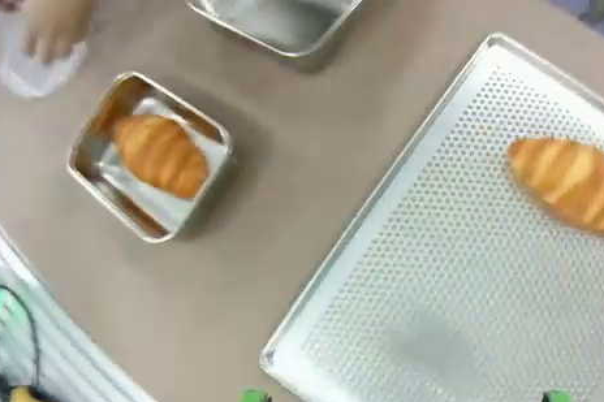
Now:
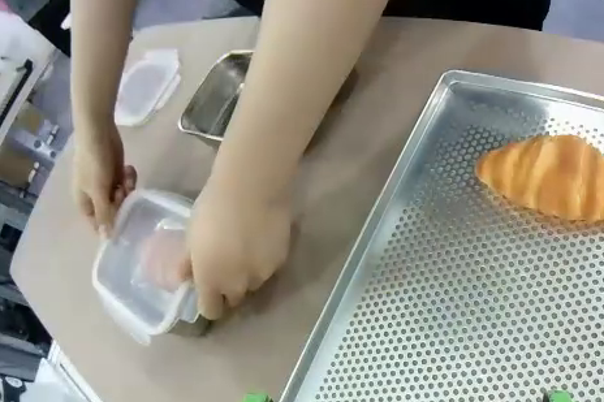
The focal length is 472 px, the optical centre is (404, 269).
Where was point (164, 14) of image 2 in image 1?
out of view
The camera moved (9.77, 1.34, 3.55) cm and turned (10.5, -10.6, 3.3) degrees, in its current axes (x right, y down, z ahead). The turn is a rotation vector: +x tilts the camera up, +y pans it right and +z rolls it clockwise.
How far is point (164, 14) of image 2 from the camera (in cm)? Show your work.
Match in image 1: out of view, so can't triangulate
Estimated depth ≈ 199.9 cm
